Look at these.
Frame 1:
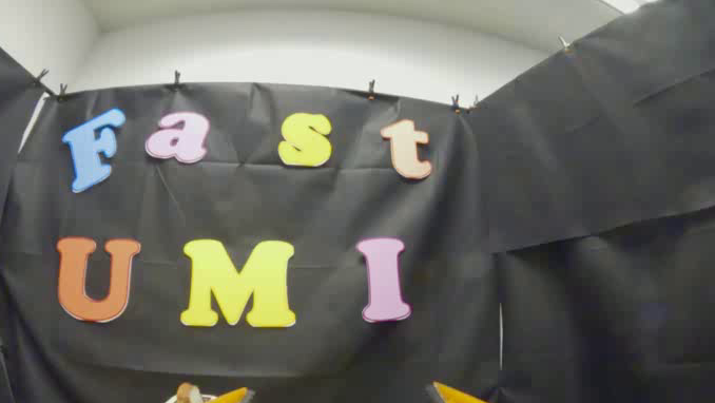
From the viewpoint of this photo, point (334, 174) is 49 in away.
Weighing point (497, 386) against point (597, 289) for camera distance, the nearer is point (597, 289).
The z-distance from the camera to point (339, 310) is 38 in.
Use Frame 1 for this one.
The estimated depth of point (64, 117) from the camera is 44 in.
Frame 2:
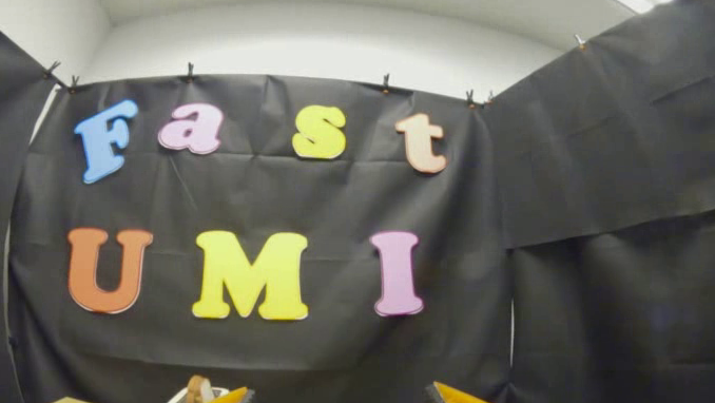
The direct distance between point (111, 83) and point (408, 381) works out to 73 in.
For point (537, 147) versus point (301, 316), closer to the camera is point (301, 316).
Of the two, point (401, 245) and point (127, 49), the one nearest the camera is point (401, 245).
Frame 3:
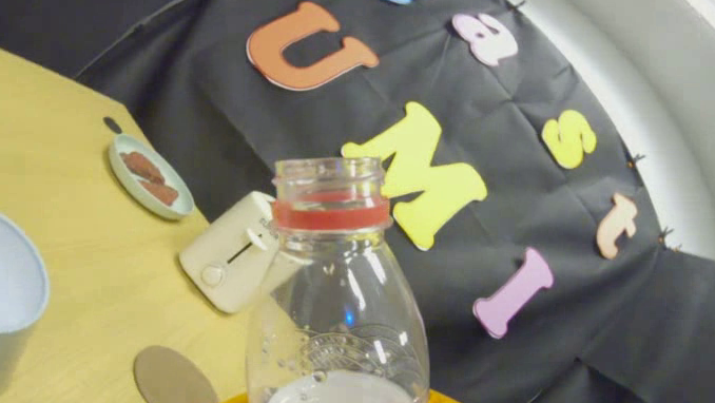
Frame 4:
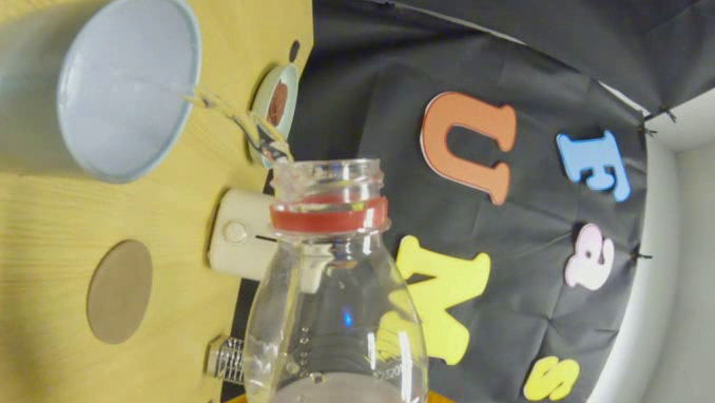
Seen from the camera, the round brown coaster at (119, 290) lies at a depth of 11 in.
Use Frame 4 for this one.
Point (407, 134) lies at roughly 35 in from the camera.
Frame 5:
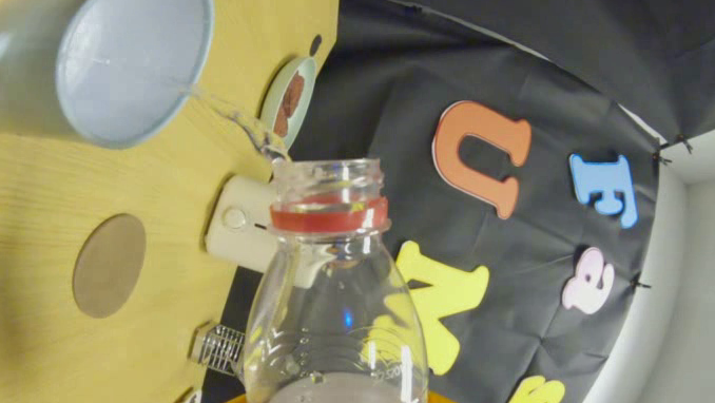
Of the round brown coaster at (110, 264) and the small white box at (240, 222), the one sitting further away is the small white box.
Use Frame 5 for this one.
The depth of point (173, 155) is 14 in.
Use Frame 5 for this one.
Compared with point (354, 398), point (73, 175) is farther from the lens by 5 in.
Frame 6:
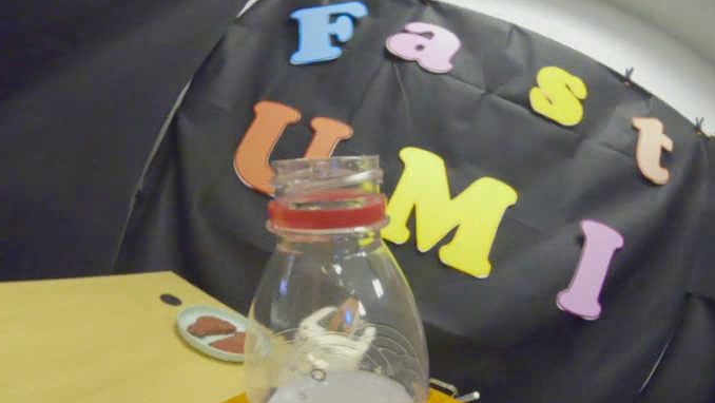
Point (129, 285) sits 27 in from the camera.
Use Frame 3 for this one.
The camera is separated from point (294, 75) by 33 in.
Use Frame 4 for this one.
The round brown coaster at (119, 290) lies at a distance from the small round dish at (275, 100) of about 17 in.
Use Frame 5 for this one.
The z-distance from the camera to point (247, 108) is 19 in.
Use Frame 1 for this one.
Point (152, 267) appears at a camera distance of 36 in.
